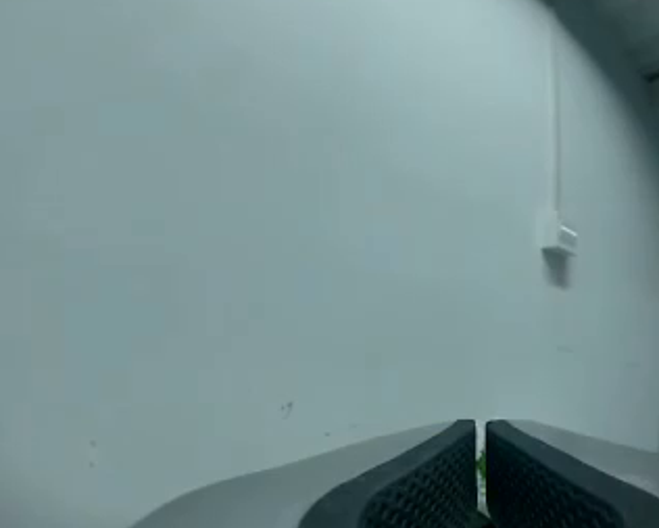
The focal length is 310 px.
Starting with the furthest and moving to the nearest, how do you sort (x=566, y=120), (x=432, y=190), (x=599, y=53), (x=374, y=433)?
(x=599, y=53) > (x=566, y=120) > (x=432, y=190) > (x=374, y=433)

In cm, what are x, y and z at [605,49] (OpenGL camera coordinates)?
(108.3, 99.5, -84.8)

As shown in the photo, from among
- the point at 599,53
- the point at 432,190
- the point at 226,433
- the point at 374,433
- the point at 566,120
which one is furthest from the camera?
the point at 599,53

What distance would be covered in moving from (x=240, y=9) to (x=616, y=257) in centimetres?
109.8

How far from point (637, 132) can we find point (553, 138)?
0.767 meters

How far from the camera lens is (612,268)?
66.5cm

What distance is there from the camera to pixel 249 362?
1.354ft

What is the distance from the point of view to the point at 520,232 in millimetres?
563

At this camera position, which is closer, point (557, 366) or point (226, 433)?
point (226, 433)

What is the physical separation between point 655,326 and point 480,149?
3.420ft

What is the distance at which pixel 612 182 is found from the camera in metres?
0.717

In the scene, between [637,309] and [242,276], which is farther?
[637,309]

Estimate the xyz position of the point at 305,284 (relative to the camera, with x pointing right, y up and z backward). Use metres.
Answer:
(-0.032, -0.028, -0.443)

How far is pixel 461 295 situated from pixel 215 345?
0.379 meters

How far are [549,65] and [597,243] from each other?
56.1 cm

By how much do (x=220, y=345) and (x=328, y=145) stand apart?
1.010 feet

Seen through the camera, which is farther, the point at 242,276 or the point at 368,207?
the point at 368,207

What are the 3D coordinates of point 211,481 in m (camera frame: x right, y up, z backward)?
(-0.169, -0.264, -0.379)

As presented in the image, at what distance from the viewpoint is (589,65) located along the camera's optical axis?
2.518 feet

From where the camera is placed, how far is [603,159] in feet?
2.347

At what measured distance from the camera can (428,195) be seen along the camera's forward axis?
20.13 inches

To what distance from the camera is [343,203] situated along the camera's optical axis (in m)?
0.470

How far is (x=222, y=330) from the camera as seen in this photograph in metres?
0.410
